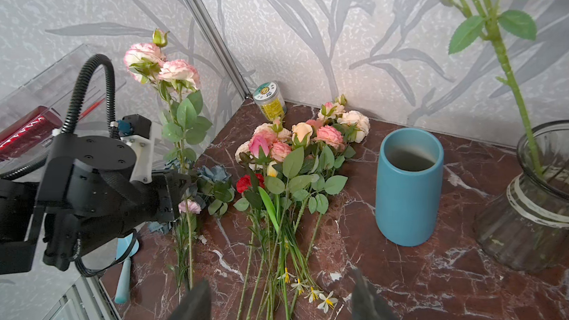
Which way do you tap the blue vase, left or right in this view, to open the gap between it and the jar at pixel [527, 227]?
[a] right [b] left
b
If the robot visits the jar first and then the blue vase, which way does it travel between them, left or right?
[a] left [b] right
a
